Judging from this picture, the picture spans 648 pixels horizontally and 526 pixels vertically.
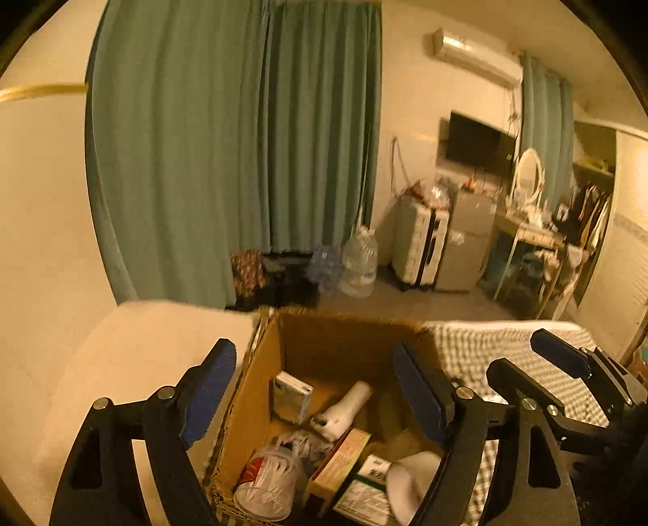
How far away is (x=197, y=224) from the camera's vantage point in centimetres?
98.0

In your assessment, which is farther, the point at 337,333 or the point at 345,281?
the point at 345,281

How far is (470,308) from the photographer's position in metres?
1.585

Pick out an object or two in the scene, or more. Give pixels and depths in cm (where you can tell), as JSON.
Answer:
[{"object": "cluttered desk", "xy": [531, 235]}, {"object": "open cardboard box", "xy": [324, 340], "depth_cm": 35.8}, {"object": "flat tan carton", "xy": [340, 461], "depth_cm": 20.1}, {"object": "small silvery pack", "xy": [292, 397], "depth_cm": 29.3}, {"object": "water jug", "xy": [359, 263]}, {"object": "white bottle", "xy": [344, 409], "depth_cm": 30.3}]

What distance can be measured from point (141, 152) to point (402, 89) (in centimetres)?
182.0

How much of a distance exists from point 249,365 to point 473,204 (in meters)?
1.780

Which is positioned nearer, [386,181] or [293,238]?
[386,181]

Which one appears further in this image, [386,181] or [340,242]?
[340,242]

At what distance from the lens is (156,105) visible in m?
0.551

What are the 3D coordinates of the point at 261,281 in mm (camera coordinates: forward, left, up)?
(1623, 339, -22)

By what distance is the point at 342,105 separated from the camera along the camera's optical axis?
154.9 cm

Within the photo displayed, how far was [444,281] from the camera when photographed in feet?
5.649

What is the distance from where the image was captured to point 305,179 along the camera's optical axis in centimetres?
186.9

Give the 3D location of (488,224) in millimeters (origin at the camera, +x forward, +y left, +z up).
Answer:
(1482, -1289, 393)

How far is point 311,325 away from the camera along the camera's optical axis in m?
0.348

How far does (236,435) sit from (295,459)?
90mm

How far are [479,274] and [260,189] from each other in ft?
6.698

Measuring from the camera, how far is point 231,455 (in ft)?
0.590
